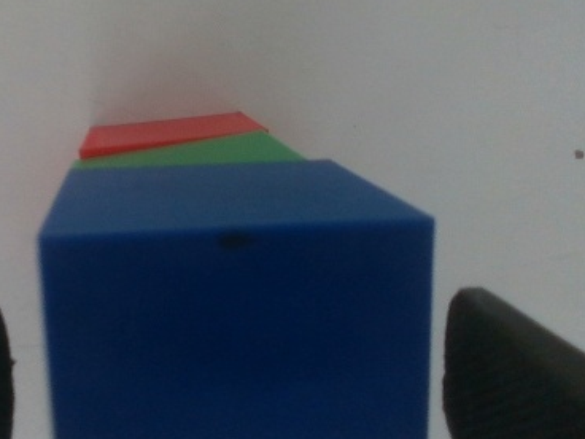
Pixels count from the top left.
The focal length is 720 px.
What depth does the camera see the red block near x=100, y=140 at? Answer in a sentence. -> In this image, the depth of the red block near x=100, y=140 is roughly 21.8 cm.
